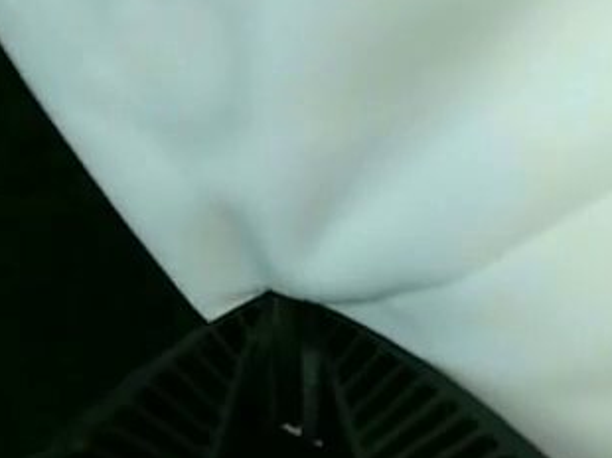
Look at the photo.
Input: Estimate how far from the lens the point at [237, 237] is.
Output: approximately 153 millimetres
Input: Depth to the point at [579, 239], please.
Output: approximately 145 millimetres
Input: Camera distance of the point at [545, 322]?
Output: approximately 149 millimetres
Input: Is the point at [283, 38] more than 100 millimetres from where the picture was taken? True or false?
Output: true
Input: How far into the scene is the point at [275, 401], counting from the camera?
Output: approximately 140 millimetres
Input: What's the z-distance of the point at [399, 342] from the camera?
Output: approximately 152 millimetres
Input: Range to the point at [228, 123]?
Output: approximately 143 millimetres
